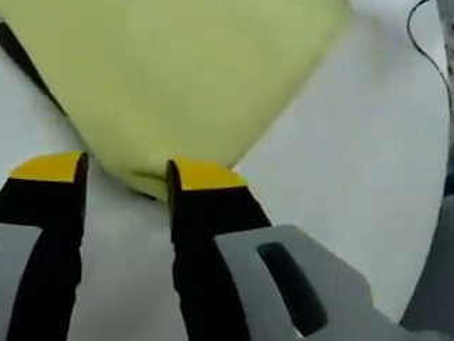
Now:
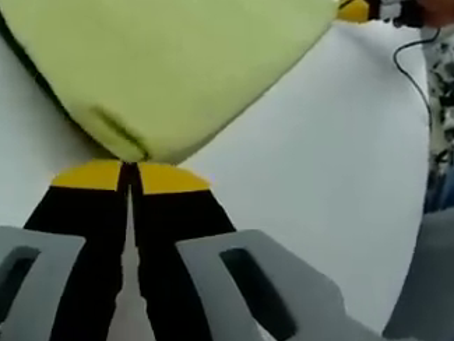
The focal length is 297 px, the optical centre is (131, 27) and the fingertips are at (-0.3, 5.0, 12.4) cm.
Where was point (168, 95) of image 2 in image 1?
[194, 125]
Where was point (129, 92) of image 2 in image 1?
[159, 130]
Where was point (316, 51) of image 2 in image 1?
[336, 47]
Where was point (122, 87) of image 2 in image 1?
[152, 125]
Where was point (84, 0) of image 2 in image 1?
[107, 41]
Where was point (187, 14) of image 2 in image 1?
[205, 38]
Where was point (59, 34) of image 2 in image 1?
[89, 80]
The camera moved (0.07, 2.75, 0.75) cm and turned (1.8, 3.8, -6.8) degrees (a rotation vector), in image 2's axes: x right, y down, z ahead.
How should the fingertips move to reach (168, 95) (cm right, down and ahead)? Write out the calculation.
Same point in image 1: (194, 125)
Lens distortion: too large to triangulate
Estimated depth: about 15.5 cm
Right of the camera: about 2.0 cm
Down from the camera: about 3.7 cm
From the fingertips = (right, down, depth) - fingertips = (2.0, 3.7, 15.5) - (-0.3, 5.0, 12.4) = (2.3, -1.3, 3.1) cm
Between the fingers? no
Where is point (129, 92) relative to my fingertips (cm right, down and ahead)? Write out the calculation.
Same point in image 1: (159, 130)
Lens distortion: small
With the camera's turn undone = (159, 130) rotated by (-1.8, -3.8, 6.8) degrees = (126, 142)
Shift in y = 142 - 92 = 50 px
Pixels from centre = 142 - 27 = 115 px
Depth = (focal length * move down - pixels from centre * move ahead) / shift = (297 * 2.75 - 115 * 0.75) / 50 = (816.75 - 86.25) / 50 = 730.5 / 50 = 14.6 cm
Right of the camera = (x - centre x) * depth / focal length = (129 - 131) * 14.6 / 297 = -0.1 cm
Down from the camera = (y - centre y) * depth / focal length = (92 - 27) * 14.6 / 297 = 3.2 cm
From the fingertips = (right, down, depth) - fingertips = (-0.1, 3.2, 14.6) - (-0.3, 5.0, 12.4) = (0.2, -1.8, 2.2) cm
Between the fingers? no
